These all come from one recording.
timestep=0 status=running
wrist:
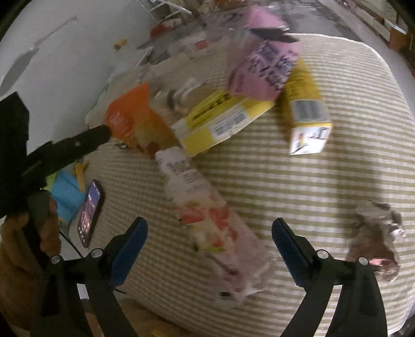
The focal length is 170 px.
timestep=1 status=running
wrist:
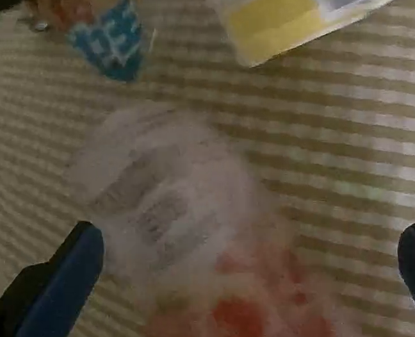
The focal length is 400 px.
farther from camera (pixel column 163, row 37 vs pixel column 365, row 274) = Pixel column 163, row 37
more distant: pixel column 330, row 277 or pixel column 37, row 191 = Pixel column 37, row 191
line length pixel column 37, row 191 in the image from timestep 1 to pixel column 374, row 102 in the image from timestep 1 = 21.1 centimetres
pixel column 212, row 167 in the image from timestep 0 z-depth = 20.8 centimetres
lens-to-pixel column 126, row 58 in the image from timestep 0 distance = 43.2 centimetres
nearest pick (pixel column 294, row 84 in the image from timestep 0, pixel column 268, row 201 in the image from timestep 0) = Pixel column 294, row 84 in the image from timestep 0
